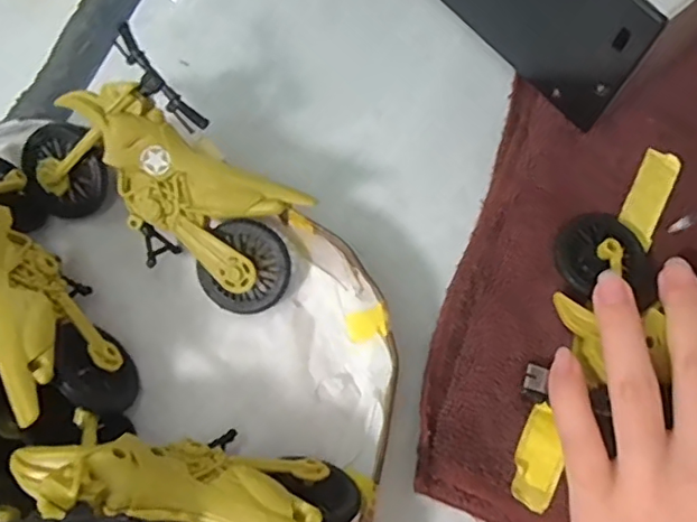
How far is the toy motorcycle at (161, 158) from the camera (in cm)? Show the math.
Edge pixels: (64, 94), (280, 299)
Actual size ≈ 12.0 cm
Apparent size = √((280 − 64)² + (299 − 94)²) = 298 px
Focal length ≈ 630 px
Depth = focal length × actual size ÷ apparent size = 630 × 12.0 ÷ 298 = 25.4 cm
